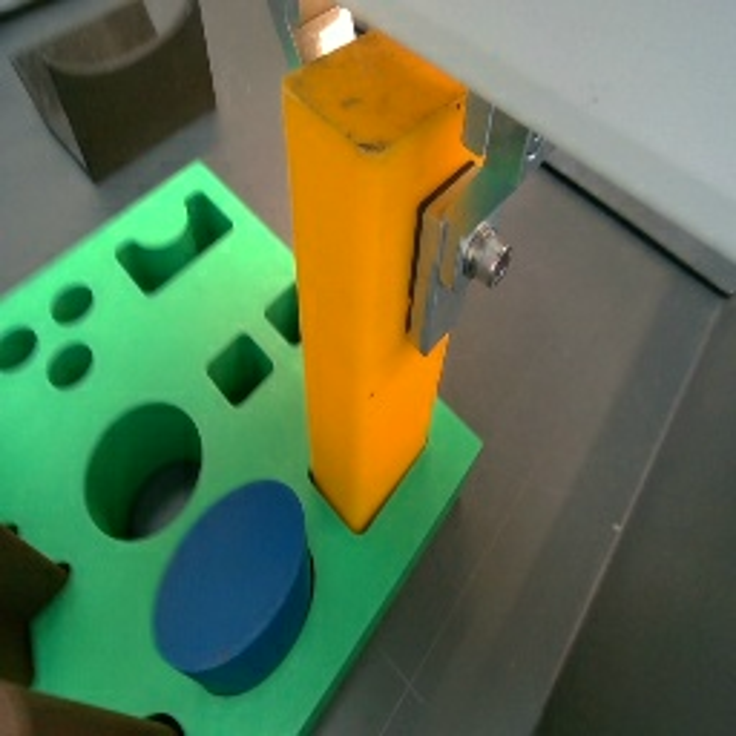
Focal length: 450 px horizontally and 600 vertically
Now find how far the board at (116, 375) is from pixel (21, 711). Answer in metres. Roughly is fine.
Estimated: 0.16 metres.
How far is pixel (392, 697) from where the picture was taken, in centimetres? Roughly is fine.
Close to 21 centimetres.
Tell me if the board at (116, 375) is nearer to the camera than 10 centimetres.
No.
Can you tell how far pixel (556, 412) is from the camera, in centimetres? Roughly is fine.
29 centimetres.
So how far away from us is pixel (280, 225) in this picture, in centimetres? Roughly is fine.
About 34 centimetres.
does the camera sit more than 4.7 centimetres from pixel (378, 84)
Yes.
